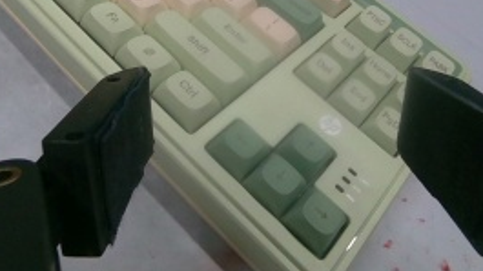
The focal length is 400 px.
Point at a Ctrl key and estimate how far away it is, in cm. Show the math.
Pixel: (183, 95)
Opposite edges: (167, 80), (207, 120)
Span in pixels = sqrt((207 - 167)**2 + (120 - 80)**2) = 57 px
True span ~ 2.2 cm
Depth = focal length * true span / span in pixels = 400 * 2.2 / 57 = 15.4 cm
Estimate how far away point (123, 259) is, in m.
0.139
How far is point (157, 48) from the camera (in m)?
0.164
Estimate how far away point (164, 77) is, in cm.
16.0
